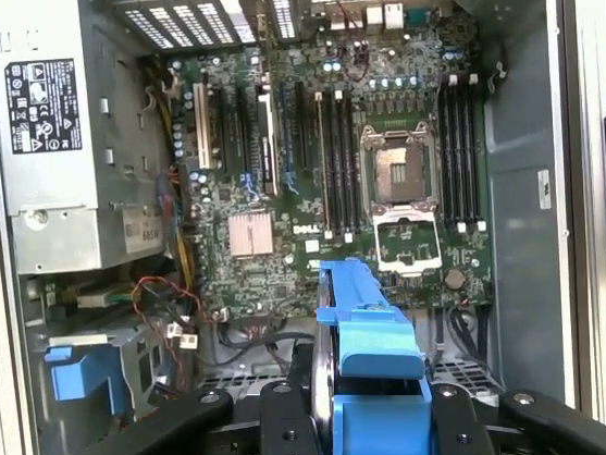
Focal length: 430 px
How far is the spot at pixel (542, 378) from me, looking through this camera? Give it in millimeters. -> 345 millimeters
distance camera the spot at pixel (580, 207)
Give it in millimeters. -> 301 millimeters
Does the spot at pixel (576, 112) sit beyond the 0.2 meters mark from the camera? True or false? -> true
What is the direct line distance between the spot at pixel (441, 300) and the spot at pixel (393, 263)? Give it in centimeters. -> 7.9 centimeters
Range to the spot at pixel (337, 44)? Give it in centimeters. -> 44.1 centimeters
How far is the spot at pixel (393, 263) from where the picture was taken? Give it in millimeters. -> 423 millimeters
